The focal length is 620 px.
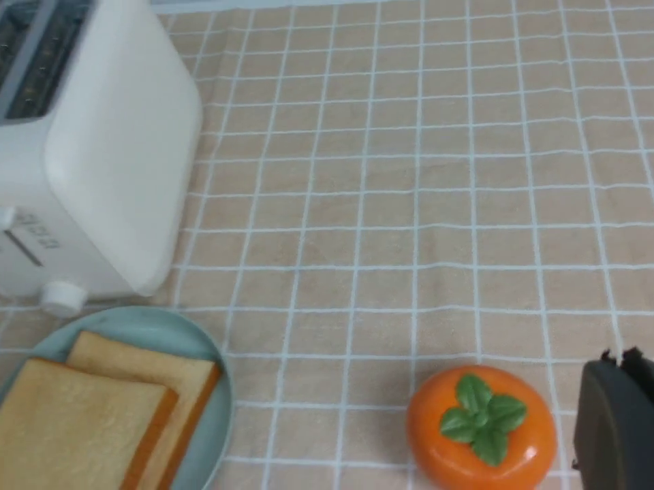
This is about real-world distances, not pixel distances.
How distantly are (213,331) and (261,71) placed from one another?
0.310m

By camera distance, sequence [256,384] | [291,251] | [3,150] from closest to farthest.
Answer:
[3,150], [256,384], [291,251]

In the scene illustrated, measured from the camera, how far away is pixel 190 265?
538 millimetres

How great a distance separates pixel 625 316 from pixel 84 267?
389 millimetres

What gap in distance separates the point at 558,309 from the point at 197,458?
0.910 ft

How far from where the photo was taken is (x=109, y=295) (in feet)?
1.621

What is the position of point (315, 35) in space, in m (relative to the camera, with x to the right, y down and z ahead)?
(-0.012, -0.231, 0.691)

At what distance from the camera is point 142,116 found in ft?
1.606

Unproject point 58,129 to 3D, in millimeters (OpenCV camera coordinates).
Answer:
(-163, -70, 394)

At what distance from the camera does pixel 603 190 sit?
497 mm

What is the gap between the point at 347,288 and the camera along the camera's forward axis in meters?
0.492

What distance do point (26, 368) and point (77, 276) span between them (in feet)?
0.240

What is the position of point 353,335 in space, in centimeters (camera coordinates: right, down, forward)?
(2.0, 6.9, 46.7)

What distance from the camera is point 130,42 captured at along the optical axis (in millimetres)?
481

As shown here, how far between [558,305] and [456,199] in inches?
5.07

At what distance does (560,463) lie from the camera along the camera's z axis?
0.381 metres

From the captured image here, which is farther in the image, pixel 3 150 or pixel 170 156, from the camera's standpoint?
pixel 170 156

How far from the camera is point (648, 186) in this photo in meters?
0.491

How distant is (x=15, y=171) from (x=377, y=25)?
1.407 feet

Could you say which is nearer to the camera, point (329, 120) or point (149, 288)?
point (149, 288)

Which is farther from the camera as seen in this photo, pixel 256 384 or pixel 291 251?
pixel 291 251

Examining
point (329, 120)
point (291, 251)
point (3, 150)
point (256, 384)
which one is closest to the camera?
point (3, 150)

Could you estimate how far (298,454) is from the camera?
0.424 meters
